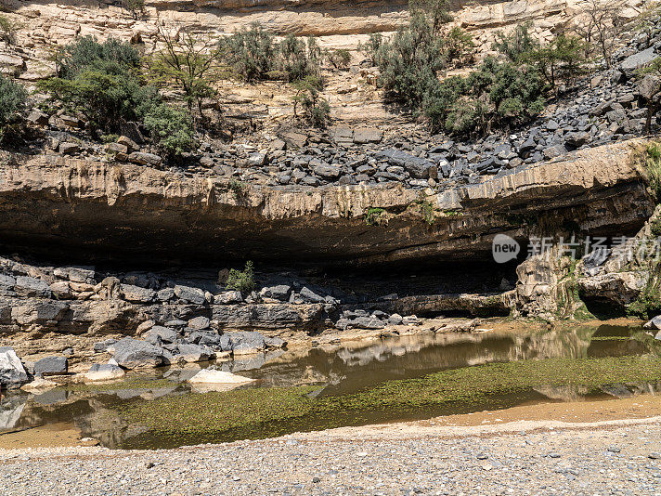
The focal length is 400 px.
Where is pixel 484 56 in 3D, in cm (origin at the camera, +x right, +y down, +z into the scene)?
(1061, -1325, 2781)

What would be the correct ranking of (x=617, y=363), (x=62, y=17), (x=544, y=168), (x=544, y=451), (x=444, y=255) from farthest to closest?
(x=62, y=17)
(x=444, y=255)
(x=544, y=168)
(x=617, y=363)
(x=544, y=451)

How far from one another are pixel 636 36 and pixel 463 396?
25.0 meters

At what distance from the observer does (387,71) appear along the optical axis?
82.3 feet

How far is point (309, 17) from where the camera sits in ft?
105

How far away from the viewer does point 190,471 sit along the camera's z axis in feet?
14.6

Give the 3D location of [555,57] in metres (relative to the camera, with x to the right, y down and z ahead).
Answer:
(11.61, -9.85, 20.80)

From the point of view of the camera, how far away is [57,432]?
21.6 feet

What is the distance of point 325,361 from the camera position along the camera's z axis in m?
12.3

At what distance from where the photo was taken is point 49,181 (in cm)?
1274

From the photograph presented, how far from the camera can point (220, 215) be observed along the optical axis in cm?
1536

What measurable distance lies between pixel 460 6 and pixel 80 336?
3449 cm

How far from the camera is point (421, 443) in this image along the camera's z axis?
4.98 m

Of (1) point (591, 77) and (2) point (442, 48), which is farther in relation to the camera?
(2) point (442, 48)

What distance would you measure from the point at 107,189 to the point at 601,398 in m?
14.4

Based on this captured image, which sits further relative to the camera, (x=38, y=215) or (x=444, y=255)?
(x=444, y=255)

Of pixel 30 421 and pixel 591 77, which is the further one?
pixel 591 77

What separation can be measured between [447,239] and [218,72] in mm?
17177

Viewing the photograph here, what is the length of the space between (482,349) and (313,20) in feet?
96.8

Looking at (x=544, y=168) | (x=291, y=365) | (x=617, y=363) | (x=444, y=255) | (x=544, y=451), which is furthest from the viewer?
(x=444, y=255)

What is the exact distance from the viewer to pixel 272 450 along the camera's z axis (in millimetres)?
5079

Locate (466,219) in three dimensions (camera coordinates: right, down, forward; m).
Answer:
(5.74, -1.20, 16.98)

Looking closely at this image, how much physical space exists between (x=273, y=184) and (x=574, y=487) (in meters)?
14.5
